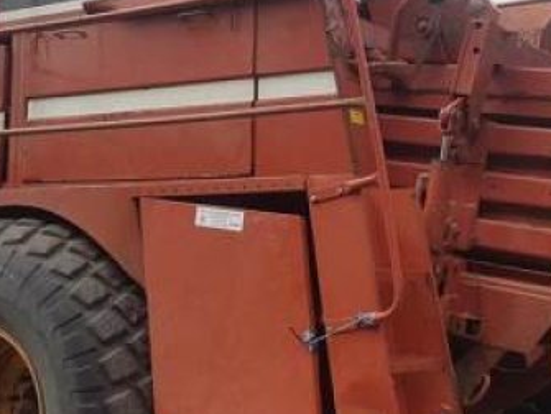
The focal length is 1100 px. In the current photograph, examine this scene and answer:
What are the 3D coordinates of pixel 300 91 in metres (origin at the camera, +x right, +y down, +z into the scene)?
(0.08, -0.36, 3.39)

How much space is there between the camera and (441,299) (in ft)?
10.7

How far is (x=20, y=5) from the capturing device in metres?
4.28

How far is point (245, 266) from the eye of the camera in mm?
3205

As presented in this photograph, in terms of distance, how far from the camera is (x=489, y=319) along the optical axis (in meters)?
3.30

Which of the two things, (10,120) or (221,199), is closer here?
(221,199)

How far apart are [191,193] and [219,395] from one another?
0.65 metres

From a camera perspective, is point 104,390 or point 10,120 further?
point 10,120

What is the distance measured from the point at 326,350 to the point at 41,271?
97cm

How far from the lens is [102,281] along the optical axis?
3.45m

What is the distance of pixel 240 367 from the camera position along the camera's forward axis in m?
3.18

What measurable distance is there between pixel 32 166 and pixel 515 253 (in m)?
1.80

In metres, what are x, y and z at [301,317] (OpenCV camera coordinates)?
(0.07, 0.31, 3.08)

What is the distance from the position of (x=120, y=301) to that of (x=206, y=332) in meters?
0.34

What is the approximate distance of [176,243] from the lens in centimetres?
336

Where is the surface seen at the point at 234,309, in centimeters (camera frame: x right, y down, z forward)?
(-12, 30, 321)

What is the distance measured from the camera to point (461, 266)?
3372 mm

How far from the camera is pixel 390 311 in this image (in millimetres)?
2939

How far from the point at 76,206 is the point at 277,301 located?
2.81 ft

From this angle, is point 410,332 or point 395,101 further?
point 395,101

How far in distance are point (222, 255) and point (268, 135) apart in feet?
1.40
